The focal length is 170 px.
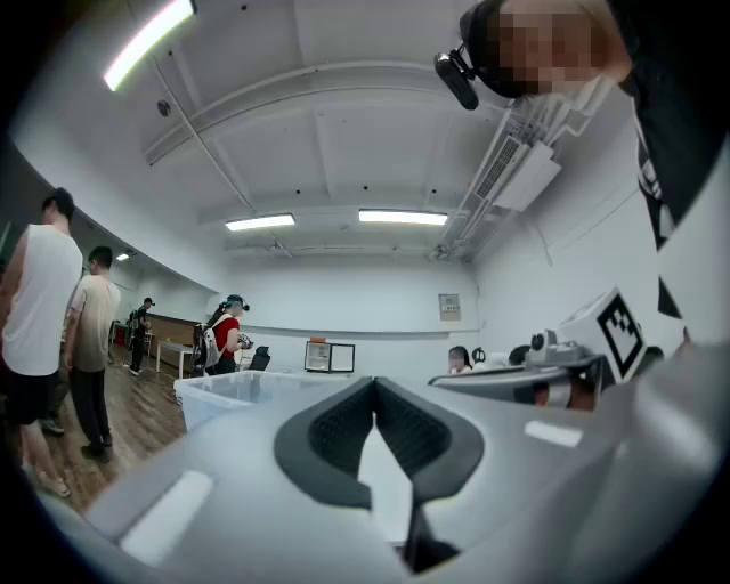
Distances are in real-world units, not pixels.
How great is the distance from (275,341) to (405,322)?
2483 millimetres

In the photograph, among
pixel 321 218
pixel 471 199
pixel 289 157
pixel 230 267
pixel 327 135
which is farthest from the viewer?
pixel 230 267

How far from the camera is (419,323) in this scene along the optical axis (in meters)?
3.00

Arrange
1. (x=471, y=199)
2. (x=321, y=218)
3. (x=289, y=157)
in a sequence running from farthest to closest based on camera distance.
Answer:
(x=321, y=218) → (x=471, y=199) → (x=289, y=157)

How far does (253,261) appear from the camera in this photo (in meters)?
3.44

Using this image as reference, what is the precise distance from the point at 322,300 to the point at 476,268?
314.4 centimetres

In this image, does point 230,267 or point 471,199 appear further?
point 230,267

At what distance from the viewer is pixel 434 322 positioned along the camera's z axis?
300.1 centimetres

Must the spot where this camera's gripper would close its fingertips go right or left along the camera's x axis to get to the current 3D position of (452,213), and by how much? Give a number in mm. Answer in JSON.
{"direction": "right", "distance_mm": 1235}

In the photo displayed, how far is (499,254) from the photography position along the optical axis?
2.50 metres

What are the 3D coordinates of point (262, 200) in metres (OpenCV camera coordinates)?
(-1.714, -1.490, 2.371)

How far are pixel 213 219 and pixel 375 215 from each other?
2.95 m

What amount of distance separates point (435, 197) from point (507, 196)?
3.377 ft

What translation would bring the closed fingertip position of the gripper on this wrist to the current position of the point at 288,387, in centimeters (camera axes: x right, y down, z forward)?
(-33.3, 34.0, 50.2)

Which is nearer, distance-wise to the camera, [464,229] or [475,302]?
[464,229]

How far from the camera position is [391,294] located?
3.16 meters

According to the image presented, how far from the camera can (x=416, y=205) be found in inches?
89.41

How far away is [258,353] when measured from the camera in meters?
2.42

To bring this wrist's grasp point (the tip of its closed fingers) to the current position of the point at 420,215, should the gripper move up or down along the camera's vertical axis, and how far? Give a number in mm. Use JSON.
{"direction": "up", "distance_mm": 995}

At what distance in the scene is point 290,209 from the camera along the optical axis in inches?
90.75

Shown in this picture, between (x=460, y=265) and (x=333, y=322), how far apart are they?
2.78 meters

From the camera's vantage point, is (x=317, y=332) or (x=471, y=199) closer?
(x=471, y=199)

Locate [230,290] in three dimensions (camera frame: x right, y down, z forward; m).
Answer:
(-3.049, -0.016, 3.253)

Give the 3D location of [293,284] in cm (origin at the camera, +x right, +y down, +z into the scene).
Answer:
(-147.1, -12.8, 326.2)

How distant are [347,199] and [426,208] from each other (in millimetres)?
1147

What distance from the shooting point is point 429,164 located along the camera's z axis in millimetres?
1866

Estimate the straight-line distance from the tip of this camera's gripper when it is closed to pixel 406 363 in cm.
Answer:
308.1
